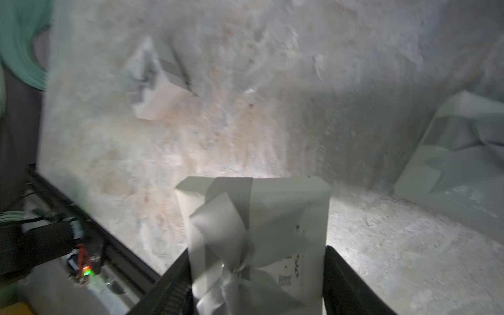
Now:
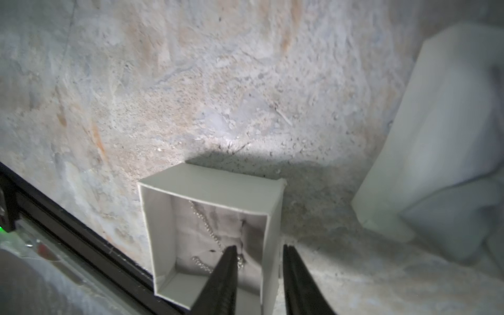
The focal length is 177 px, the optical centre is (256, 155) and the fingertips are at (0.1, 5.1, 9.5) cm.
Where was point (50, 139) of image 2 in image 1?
[136, 210]
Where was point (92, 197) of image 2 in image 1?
[154, 244]
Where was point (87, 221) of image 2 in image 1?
[148, 260]
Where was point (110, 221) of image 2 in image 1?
[163, 259]
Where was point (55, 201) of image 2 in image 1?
[130, 249]
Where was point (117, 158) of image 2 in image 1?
[172, 219]
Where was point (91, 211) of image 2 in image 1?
[152, 253]
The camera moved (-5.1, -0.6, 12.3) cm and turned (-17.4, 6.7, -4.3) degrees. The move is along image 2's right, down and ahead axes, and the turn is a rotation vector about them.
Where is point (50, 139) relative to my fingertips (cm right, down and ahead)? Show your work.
In image 1: (136, 210)
Lens distortion: small
Corrected for the turn = (136, 210) rotated by (17.4, -6.7, 4.3) degrees = (107, 147)
Shift in x = 107 − 50 = 57 px
Pixels from centre = 107 − 256 = -149 px
Depth = (focal length × move right − pixels from centre × move ahead) ÷ shift = (177 × (-5.1) − (-149) × 12.3) ÷ 57 = (-902.7 − (-1832.7)) ÷ 57 = 930 ÷ 57 = 16.3 cm
Right of the camera = (x − centre x) × depth ÷ focal length = (50 − 256) × 16.3 ÷ 177 = -19.0 cm
Down from the camera = (y − centre y) × depth ÷ focal length = (139 − 155) × 16.3 ÷ 177 = -1.5 cm
Offset = (right, down, depth) − fingertips = (-19.0, -1.5, 16.3) − (0.1, 5.1, 9.5) = (-19.1, -6.6, 6.8) cm
Is that point where the fingertips would close? no
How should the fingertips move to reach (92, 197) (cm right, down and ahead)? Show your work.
In image 1: (154, 244)
Lens distortion: small
Corrected for the turn = (154, 244) rotated by (17.4, -6.7, 4.3) degrees = (131, 180)
Shift in x = 131 − 92 = 39 px
Pixels from centre = 131 − 256 = -125 px
Depth = (focal length × move right − pixels from centre × move ahead) ÷ shift = (177 × (-5.1) − (-125) × 12.3) ÷ 39 = (-902.7 − (-1537.5)) ÷ 39 = 634.8 ÷ 39 = 16.3 cm
Right of the camera ≈ -15.2 cm
Down from the camera ≈ 3.6 cm
Offset = (right, down, depth) − fingertips = (-15.2, 3.6, 16.3) − (0.1, 5.1, 9.5) = (-15.3, -1.5, 6.8) cm
Is that point where the fingertips would close? no
